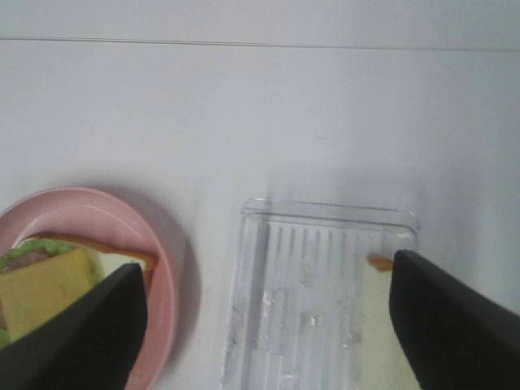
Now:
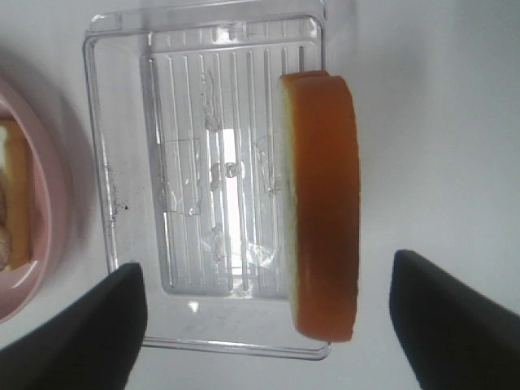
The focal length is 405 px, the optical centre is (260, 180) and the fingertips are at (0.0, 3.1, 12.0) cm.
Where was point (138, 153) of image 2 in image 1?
[246, 297]
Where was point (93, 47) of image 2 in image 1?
[245, 218]
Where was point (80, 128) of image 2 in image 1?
[196, 268]
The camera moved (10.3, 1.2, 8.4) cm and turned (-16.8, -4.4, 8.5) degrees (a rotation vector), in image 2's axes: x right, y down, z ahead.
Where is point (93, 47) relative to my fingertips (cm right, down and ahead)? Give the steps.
In image 1: (245, 218)
Lens distortion: small
Without the rotation = (245, 218) rotated by (16.8, 4.4, -8.5) degrees = (273, 98)
Disparity in x = 273 - 93 = 180 px
Pixels from centre = 273 - 260 = 13 px
Depth = (focal length × move right - pixels from centre × move ahead) / disparity = (405 × 10.3 - 13 × 8.4) / 180 = (4171.5 - 109.2) / 180 = 4062.3 / 180 = 22.6 cm
Right of the camera ≈ -9.2 cm
Down from the camera ≈ -7.3 cm
From the fingertips = (right, down, depth) - fingertips = (-9.2, -7.3, 22.6) - (0.0, 3.1, 12.0) = (-9.2, -10.4, 10.6) cm
Between the fingers? no
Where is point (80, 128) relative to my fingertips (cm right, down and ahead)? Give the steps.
In image 1: (196, 268)
Lens distortion: small
Without the rotation = (196, 268) rotated by (16.8, 4.4, -8.5) degrees = (233, 154)
Disparity in x = 233 - 80 = 153 px
Pixels from centre = 233 - 260 = -27 px
Depth = (focal length × move right - pixels from centre × move ahead) / disparity = (405 × 10.3 - (-27) × 8.4) / 153 = (4171.5 - (-226.8)) / 153 = 4398.3 / 153 = 28.7 cm
Right of the camera ≈ -12.6 cm
Down from the camera ≈ -3.6 cm
From the fingertips = (right, down, depth) - fingertips = (-12.6, -3.6, 28.7) - (0.0, 3.1, 12.0) = (-12.6, -6.7, 16.7) cm
Between the fingers? no
